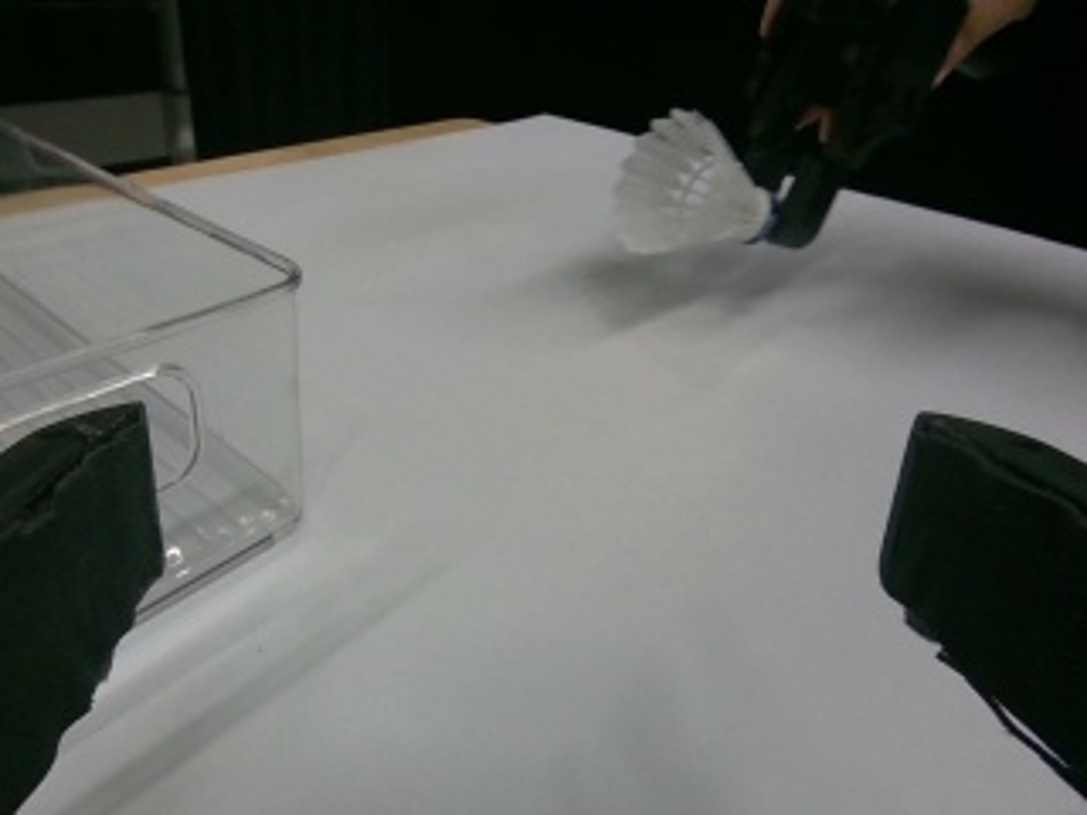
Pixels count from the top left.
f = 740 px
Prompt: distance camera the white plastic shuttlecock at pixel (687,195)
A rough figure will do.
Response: 13 in

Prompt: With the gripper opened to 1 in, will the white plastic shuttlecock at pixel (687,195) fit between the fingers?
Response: No

